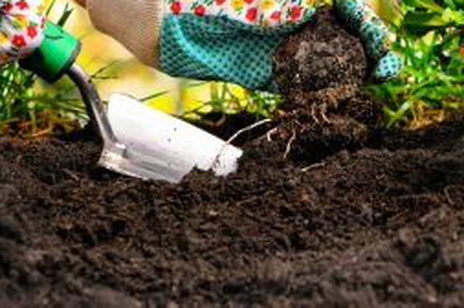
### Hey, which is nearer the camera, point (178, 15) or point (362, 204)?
It's point (362, 204).

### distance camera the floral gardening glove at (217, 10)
I'd say 1215 mm.

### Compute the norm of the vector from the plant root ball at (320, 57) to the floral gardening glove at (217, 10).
Estimated: 83 mm.

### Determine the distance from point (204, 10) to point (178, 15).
Estimated: 20 mm.

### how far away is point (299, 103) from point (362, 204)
Roughly 154 mm.

